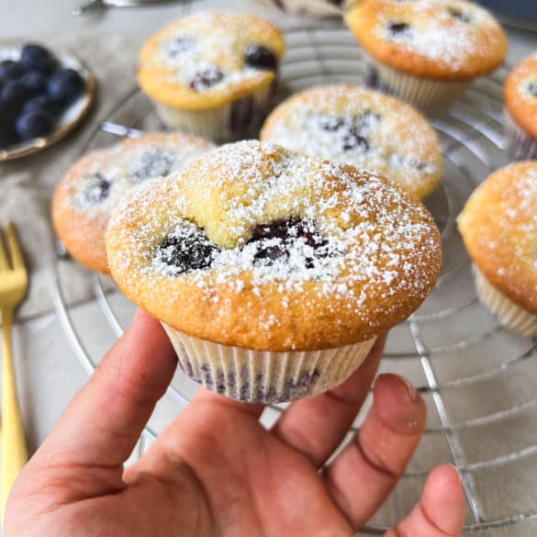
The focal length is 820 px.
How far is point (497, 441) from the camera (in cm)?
25.4
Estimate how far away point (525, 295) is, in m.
0.254
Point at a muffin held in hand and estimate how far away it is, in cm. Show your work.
Location: (272, 268)
Edge pixels: (109, 260), (437, 274)
Apparent span = sqrt((437 - 109)^2 + (274 - 260)^2) = 328 px
Actual span: about 7.9 cm
Distance from the camera = focal length * actual span / apparent span = 820 * 7.9 / 328 = 19.8 cm
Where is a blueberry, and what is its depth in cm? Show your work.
Location: (285, 239)
Edge pixels: (248, 240), (326, 240)
Apparent span = 326 - 248 = 78 px
Actual span: about 1.9 cm
Distance from the camera = focal length * actual span / apparent span = 820 * 1.9 / 78 = 20.0 cm
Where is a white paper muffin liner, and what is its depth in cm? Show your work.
Location: (265, 369)
Edge pixels: (179, 362), (352, 371)
Apparent span = sqrt((352 - 179)^2 + (371 - 362)^2) = 173 px
Actual span: about 4.5 cm
Distance from the camera = focal length * actual span / apparent span = 820 * 4.5 / 173 = 21.3 cm
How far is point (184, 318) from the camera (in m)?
0.189
